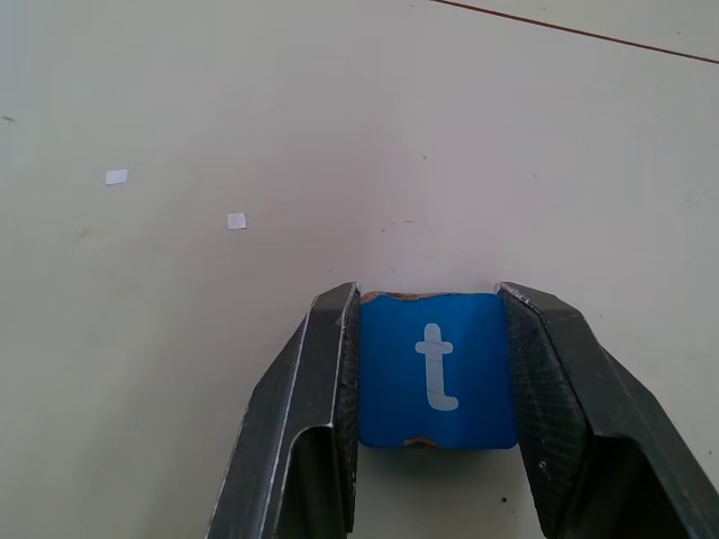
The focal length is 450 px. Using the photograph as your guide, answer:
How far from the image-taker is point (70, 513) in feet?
0.262

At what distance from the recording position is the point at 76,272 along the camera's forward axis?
10.4 cm

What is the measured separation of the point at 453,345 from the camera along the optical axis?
9.4 cm

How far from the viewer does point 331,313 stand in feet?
0.276

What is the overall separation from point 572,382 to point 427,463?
37 mm

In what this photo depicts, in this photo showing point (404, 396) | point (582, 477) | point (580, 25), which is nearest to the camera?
point (582, 477)

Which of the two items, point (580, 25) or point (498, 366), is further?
point (580, 25)

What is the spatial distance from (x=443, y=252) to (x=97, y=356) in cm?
8.2

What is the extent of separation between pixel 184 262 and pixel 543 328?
0.079m

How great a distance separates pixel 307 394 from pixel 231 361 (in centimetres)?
3.5

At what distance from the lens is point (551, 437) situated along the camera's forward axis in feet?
0.218

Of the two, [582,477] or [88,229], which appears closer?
[582,477]

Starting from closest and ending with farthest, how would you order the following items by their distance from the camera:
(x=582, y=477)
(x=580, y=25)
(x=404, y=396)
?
1. (x=582, y=477)
2. (x=404, y=396)
3. (x=580, y=25)

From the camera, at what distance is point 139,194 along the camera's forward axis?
0.370 ft

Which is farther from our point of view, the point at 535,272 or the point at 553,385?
the point at 535,272

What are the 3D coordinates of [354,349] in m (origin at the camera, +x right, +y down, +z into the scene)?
(0.000, 0.016, 0.087)

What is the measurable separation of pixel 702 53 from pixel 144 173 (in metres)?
0.186

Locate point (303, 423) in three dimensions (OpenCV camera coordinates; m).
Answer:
(-0.007, 0.021, 0.060)

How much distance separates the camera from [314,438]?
6.0 centimetres

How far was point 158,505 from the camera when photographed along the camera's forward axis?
0.081 metres

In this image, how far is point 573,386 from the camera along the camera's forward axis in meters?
0.062

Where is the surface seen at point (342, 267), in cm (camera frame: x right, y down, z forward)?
(-0.3, 0.0, 10.6)

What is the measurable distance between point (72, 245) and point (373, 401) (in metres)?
0.081
